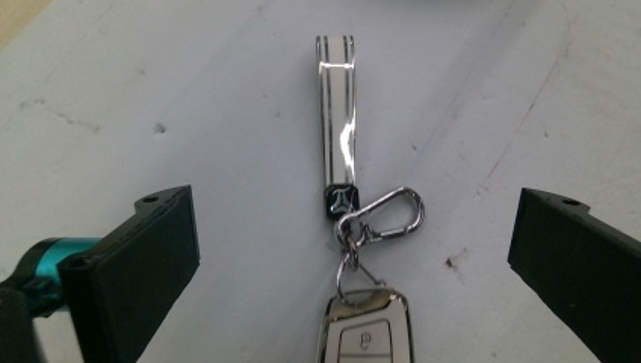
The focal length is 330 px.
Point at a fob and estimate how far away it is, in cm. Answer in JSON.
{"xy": [366, 333], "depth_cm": 13.3}
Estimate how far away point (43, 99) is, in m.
0.163
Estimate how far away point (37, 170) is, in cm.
15.6
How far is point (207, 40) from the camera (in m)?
0.173
